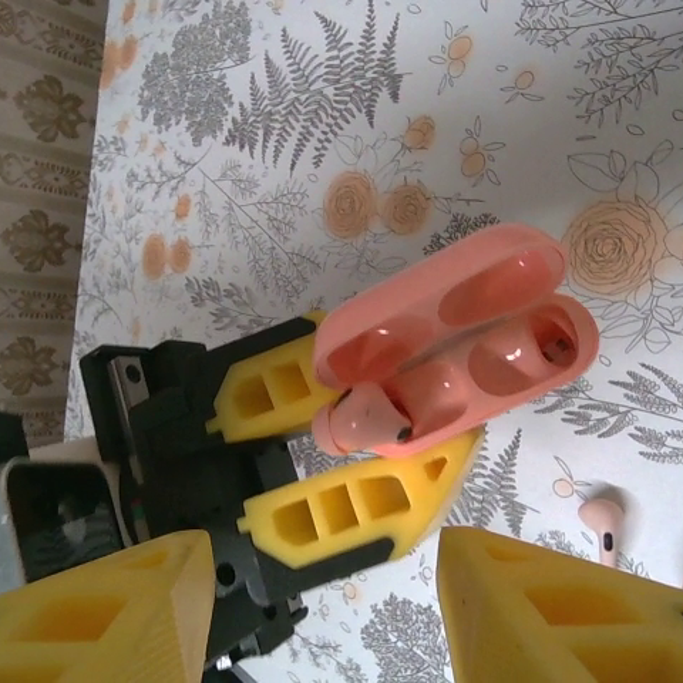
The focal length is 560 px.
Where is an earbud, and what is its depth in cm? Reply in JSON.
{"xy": [604, 518], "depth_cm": 22.1}
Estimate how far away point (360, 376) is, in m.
0.132
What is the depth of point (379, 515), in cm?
13.6
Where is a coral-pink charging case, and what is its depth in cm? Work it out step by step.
Pixel: (467, 335)
Endpoints: (404, 272), (477, 425)
Apparent span = √((477 - 404)² + (425 - 272)²) = 170 px
True span ≈ 4.0 cm
Depth = focal length × true span / apparent span = 560 × 4.0 / 170 = 13.2 cm
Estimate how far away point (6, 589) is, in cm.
9.0
